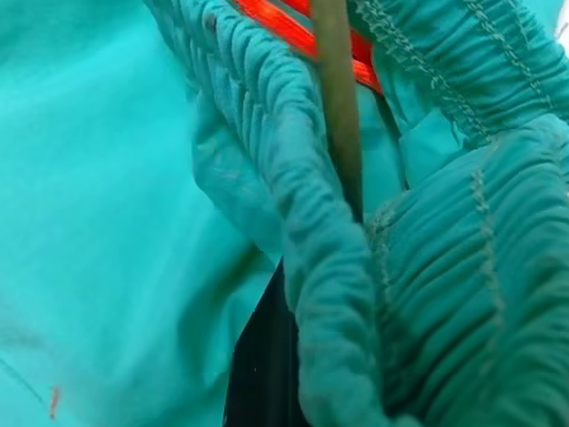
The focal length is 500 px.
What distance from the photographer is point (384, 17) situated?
8.9 centimetres

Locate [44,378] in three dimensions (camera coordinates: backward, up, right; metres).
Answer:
(-0.108, -0.035, -0.051)

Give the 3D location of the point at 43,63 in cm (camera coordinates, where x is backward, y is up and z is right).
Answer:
(-12.8, 3.9, -6.3)

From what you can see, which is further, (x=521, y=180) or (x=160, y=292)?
(x=160, y=292)

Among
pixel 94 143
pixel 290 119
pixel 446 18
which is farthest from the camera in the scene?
pixel 94 143

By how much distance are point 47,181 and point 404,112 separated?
0.273ft

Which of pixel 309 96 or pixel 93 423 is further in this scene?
pixel 93 423

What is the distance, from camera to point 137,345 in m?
0.10

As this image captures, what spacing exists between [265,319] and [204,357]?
0.04 m

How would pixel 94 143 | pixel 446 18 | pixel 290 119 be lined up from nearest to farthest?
pixel 290 119 → pixel 446 18 → pixel 94 143

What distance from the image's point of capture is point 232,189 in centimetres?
9.5

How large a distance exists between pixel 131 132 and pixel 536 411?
0.330ft

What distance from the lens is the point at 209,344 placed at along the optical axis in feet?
0.34

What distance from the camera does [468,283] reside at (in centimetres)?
6.5

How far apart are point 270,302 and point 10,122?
0.310 feet

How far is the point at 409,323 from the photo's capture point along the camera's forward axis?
0.07m

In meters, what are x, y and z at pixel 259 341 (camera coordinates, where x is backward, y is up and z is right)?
(-0.066, -0.017, -0.003)

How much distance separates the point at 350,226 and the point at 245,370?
24mm

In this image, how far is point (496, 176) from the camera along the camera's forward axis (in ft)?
0.22

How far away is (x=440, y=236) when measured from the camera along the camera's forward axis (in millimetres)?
66

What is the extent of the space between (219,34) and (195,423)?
7.6 centimetres

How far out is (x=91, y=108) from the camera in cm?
12.4

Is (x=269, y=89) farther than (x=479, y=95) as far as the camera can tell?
No
